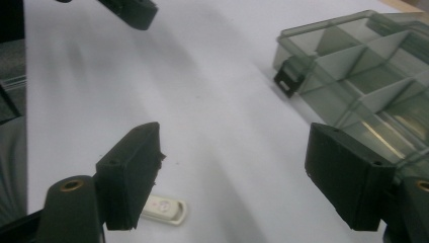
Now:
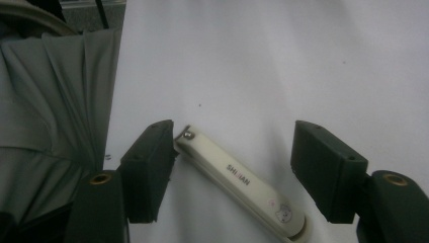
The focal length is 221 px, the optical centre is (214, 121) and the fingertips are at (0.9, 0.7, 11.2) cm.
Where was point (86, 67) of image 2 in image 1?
[1, 161]
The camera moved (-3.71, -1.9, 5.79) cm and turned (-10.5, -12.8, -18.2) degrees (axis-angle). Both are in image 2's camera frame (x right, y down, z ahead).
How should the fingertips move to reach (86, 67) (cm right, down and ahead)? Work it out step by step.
Same point in image 1: (1, 161)
Lens distortion: small
With the camera's turn undone = (1, 161) rotated by (10.5, 12.8, 18.2) degrees = (83, 67)
Disparity in x = 83 - 86 = -3 px, too small to triangulate
Estimated depth: about 20.1 cm
Right of the camera = (x - centre x) * depth / focal length = (86 - 214) * 20.1 / 221 = -11.6 cm
Down from the camera = (y - centre y) * depth / focal length = (67 - 121) * 20.1 / 221 = -4.9 cm
Offset = (right, down, depth) - fingertips = (-11.6, -4.9, 20.1) - (0.9, 0.7, 11.2) = (-12.5, -5.6, 8.9) cm
Between the fingers? no
